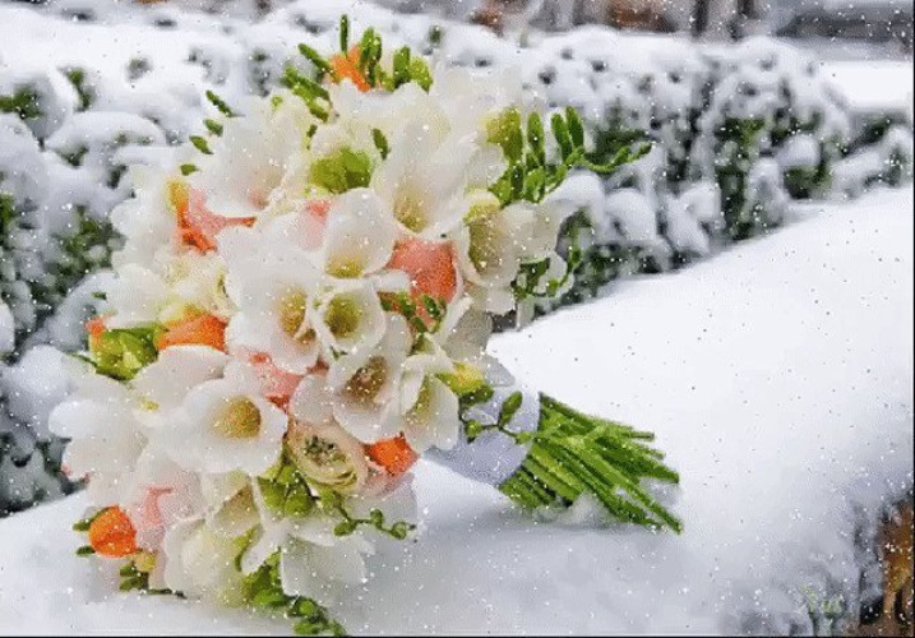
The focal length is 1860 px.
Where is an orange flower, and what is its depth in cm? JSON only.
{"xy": [198, 218], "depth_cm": 81.5}
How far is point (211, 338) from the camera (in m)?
0.78
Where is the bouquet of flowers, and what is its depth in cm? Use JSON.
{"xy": [332, 336], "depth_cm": 75.6}
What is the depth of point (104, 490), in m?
0.80
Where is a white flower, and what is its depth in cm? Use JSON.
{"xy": [271, 299], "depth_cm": 76.0}
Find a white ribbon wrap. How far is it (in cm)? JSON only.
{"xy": [493, 443], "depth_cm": 85.7}
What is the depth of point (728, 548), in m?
0.89
